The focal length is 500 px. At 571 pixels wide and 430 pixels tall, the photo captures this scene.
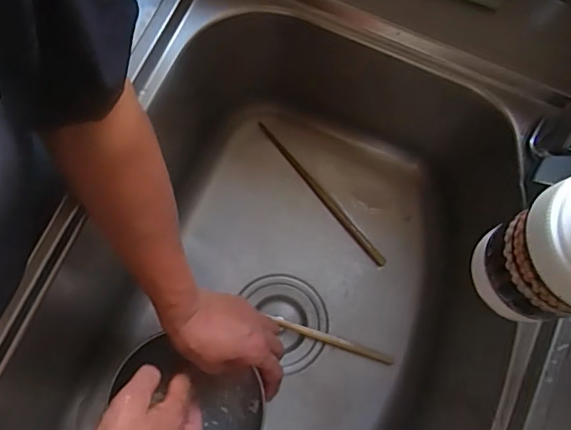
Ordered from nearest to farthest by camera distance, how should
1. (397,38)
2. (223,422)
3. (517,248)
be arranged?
(517,248) → (397,38) → (223,422)

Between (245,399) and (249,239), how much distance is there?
184mm

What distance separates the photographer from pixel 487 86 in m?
0.429

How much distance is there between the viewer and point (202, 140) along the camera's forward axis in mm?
601

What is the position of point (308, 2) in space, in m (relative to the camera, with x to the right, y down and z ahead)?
(0.021, -0.186, 0.434)

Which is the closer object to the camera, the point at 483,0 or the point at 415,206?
the point at 483,0

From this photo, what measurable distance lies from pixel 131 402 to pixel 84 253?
0.825 ft

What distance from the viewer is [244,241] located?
1.931ft

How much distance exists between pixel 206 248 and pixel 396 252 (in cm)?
22.2

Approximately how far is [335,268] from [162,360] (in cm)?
22.1

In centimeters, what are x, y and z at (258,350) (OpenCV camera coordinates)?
(-2.4, 12.3, 45.2)

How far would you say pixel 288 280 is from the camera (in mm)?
575

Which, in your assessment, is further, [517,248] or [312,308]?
[312,308]

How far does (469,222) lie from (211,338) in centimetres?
30.6

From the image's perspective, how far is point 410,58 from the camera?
0.435 m

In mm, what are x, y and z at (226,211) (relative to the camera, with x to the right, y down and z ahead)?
(-71, -5, 597)

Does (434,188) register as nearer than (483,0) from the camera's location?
No

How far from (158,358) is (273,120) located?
303 mm

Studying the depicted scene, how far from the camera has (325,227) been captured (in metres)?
0.591

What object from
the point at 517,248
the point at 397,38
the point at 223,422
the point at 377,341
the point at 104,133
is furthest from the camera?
the point at 377,341

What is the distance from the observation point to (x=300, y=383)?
549 mm

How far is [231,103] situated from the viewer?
598 millimetres

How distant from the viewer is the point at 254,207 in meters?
0.600
